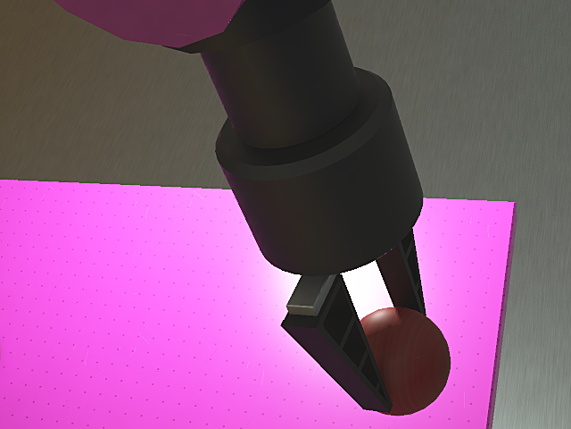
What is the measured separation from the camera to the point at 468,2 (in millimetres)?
2176

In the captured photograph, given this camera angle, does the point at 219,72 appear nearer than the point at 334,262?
Yes

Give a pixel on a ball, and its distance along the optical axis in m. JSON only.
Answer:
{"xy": [408, 357], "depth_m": 0.475}

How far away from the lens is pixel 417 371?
1.559ft

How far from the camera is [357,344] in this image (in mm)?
451

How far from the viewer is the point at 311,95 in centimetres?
37.3

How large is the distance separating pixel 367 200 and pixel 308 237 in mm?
29

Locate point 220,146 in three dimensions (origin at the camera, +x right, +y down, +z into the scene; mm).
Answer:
(-28, -29, 409)

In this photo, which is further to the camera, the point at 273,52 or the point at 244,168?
the point at 244,168

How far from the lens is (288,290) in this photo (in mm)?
929

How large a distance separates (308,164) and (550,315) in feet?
4.356

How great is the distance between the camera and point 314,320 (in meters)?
0.408

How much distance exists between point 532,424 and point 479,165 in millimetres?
557

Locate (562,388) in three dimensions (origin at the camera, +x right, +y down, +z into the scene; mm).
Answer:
(444, 278, 1528)

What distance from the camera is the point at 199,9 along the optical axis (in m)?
0.316

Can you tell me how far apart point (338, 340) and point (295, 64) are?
0.433ft

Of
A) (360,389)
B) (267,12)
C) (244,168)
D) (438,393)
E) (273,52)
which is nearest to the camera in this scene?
(267,12)

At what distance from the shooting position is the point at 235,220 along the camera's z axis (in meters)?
1.003
